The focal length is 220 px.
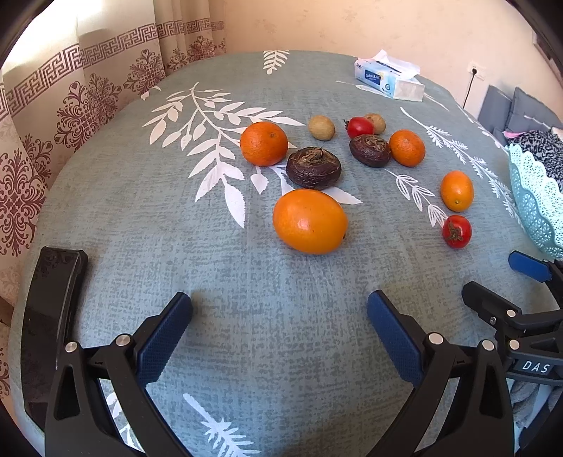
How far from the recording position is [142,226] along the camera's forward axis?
0.139 metres

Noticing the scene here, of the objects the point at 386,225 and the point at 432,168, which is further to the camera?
the point at 432,168

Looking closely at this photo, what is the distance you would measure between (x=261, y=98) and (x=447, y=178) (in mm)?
250

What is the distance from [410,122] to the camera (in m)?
0.244

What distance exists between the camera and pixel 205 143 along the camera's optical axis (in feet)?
0.655

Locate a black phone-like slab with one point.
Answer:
(49,316)

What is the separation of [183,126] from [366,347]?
277 mm

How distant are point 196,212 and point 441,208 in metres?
0.206

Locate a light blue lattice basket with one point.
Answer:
(535,200)

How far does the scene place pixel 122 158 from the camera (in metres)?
0.185

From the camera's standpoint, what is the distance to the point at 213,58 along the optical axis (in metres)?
0.402

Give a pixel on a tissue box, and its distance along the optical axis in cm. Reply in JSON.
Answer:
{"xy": [389, 80], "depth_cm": 27.4}

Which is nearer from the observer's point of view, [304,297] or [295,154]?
[304,297]

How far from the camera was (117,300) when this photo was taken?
4.11 inches

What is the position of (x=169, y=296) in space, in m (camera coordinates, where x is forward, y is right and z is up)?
(0.110, -0.063, -0.037)

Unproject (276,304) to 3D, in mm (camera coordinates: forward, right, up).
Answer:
(110, -2, -38)

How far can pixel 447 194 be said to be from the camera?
0.482ft

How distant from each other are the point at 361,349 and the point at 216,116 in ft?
0.906

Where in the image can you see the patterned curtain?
[70, 88]

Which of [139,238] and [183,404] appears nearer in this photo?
[183,404]

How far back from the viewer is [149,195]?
0.520 feet
